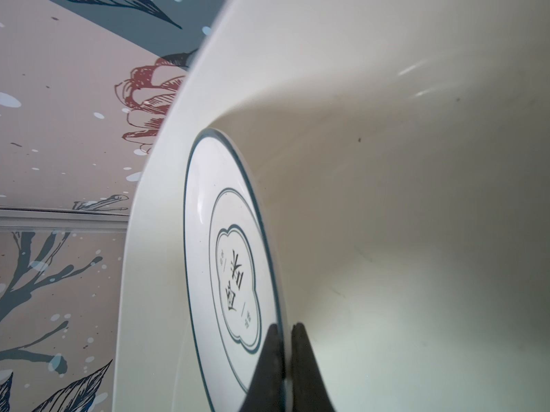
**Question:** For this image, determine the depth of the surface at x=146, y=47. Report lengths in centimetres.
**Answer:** 22.2 cm

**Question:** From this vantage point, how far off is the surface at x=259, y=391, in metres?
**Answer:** 0.063 m

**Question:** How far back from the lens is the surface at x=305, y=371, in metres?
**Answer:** 0.069 m

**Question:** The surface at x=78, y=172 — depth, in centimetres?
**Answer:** 42.7 cm

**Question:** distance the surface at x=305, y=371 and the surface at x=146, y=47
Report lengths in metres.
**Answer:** 0.273 m

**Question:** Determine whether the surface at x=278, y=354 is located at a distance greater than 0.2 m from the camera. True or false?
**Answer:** false

